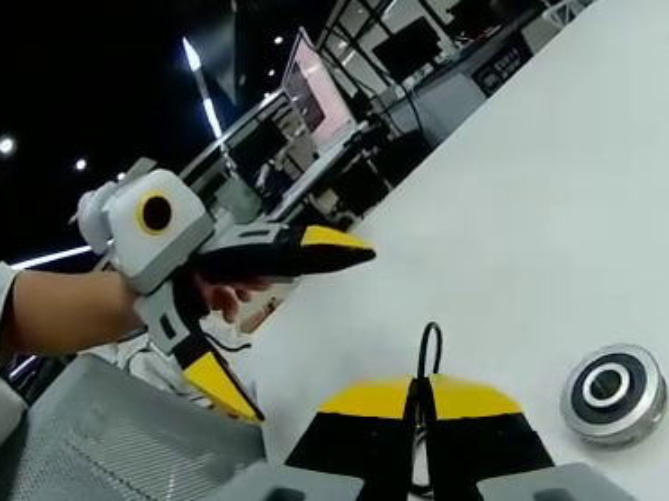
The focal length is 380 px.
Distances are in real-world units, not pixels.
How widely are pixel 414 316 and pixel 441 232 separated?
121 mm

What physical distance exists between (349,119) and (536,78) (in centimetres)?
36.6

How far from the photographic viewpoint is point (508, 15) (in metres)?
1.857

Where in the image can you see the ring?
(428, 360)

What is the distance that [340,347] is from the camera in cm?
35.4

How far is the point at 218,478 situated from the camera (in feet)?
0.932

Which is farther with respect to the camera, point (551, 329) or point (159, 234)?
point (159, 234)

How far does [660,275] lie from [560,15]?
233.7 centimetres

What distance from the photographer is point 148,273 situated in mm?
240

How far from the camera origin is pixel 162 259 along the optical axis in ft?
0.813

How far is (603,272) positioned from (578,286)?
1.7cm

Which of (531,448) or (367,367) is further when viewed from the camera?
(367,367)

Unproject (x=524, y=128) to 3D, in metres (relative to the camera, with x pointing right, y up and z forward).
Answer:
(0.239, 0.154, 0.423)

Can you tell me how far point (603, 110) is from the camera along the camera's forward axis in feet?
0.973

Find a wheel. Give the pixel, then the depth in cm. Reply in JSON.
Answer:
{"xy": [615, 394], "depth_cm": 10.5}

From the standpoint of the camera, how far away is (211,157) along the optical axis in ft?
14.848

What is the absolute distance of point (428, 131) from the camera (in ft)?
7.617

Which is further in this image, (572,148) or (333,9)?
(333,9)

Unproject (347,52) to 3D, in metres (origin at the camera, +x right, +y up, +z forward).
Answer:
(0.096, 2.452, 4.314)
